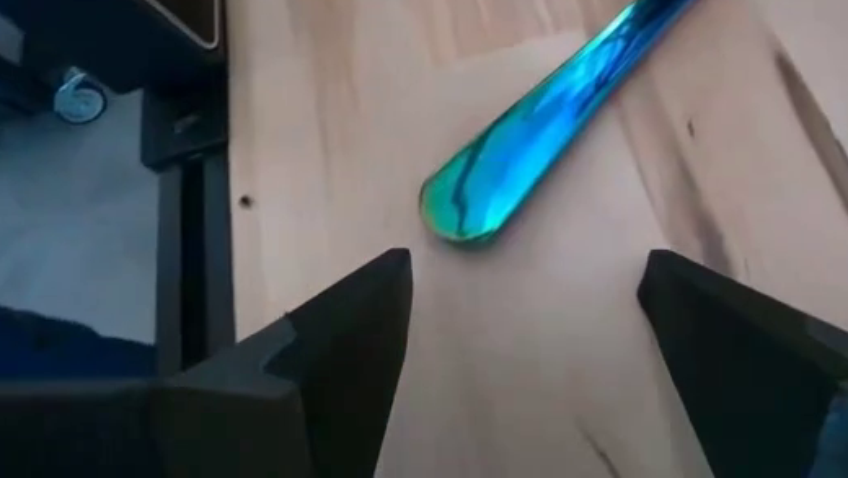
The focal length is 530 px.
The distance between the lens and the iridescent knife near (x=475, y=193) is 12 cm.
